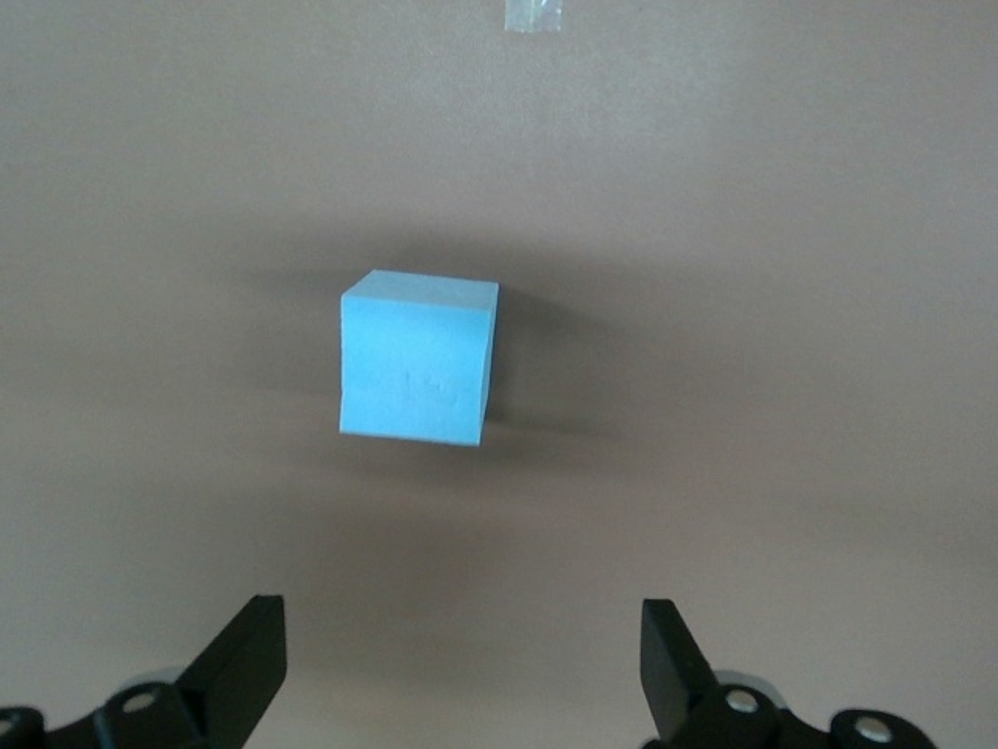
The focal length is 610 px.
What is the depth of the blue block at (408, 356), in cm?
21.3
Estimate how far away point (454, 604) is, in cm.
35.0
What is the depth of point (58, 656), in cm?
36.7
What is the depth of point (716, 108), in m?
0.252
